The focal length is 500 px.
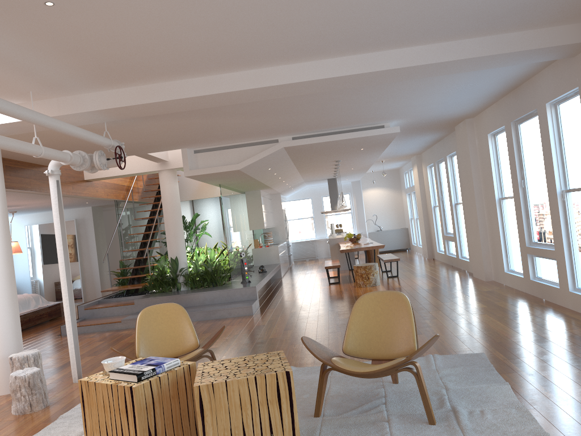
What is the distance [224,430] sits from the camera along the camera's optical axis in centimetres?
275

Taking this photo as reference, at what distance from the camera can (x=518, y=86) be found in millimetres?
6311

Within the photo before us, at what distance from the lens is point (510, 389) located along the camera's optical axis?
11.5 ft

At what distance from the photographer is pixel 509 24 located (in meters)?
4.29

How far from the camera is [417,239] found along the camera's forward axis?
593 inches

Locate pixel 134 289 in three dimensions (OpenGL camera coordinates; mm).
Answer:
(-3285, -1514, -10612)

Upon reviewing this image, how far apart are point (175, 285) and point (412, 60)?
20.1 feet

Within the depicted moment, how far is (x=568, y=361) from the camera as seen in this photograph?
3.96 meters

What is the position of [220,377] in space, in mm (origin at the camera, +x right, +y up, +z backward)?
(-394, -902, -2851)

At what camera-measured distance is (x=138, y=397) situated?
287 cm

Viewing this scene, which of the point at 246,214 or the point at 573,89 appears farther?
the point at 246,214

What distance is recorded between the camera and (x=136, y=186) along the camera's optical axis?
38.5 ft

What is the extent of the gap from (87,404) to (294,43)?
307 centimetres

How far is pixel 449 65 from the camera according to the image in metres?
4.71

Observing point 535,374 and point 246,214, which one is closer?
point 535,374

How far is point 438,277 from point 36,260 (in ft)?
31.5

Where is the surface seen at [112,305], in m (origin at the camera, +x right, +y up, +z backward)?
(-3.03, -1.49, -8.55)

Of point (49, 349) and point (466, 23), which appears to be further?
point (49, 349)

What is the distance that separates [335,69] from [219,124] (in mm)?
2236

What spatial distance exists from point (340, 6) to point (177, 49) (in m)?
1.33

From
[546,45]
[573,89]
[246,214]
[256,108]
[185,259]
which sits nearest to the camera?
[546,45]

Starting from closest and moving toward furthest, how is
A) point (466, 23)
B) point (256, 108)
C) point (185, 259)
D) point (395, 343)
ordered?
point (395, 343) → point (466, 23) → point (256, 108) → point (185, 259)

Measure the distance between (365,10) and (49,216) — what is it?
11245mm
